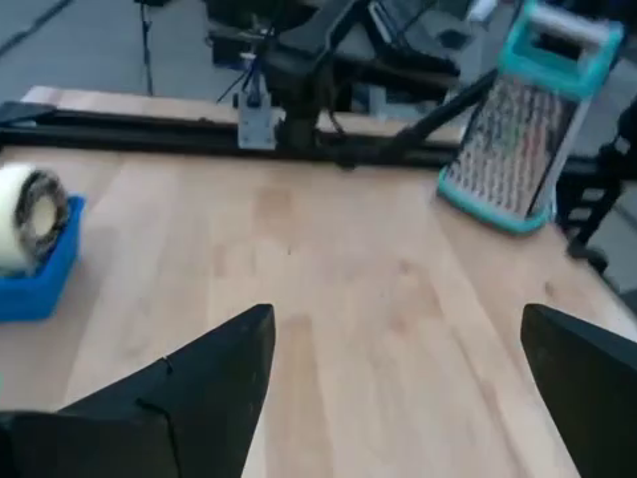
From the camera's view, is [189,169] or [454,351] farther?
[189,169]

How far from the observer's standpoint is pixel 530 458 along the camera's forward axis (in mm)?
319

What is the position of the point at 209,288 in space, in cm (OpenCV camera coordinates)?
(-10.3, 4.7, 41.8)

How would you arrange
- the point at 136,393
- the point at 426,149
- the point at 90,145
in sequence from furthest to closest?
the point at 426,149, the point at 90,145, the point at 136,393

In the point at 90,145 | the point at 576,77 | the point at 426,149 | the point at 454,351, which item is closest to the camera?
the point at 454,351

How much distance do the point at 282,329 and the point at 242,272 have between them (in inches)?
3.22

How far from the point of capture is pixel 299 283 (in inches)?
17.32

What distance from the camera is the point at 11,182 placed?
0.328m

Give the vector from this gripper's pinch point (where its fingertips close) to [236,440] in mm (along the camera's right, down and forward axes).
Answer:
(-36, 19, -24)

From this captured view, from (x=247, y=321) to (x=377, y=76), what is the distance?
0.868 metres

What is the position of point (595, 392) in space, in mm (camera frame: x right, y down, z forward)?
(51, 28, 74)

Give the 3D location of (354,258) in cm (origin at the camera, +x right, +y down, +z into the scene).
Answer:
(4.2, 2.2, 48.1)

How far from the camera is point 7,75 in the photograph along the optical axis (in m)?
2.469

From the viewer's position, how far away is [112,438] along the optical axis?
50 mm

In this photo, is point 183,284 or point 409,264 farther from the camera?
point 409,264

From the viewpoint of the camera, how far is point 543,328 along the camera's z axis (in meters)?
0.092

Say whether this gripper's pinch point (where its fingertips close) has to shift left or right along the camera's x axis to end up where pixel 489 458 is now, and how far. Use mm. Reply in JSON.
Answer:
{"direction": "right", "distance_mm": 111}

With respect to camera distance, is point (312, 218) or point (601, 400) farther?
point (312, 218)

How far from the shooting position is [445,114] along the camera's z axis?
61.2cm

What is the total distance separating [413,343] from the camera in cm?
39.7

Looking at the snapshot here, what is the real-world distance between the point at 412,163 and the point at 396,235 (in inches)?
7.08

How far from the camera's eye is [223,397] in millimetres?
77

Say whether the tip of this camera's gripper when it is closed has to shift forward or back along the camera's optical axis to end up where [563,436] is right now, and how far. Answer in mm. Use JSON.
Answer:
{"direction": "back", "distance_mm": 23}

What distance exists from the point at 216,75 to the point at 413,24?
218.3 centimetres

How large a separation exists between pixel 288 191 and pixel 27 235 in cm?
29.4

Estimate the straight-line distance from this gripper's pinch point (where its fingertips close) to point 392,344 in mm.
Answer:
299

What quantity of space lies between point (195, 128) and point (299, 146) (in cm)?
15.1
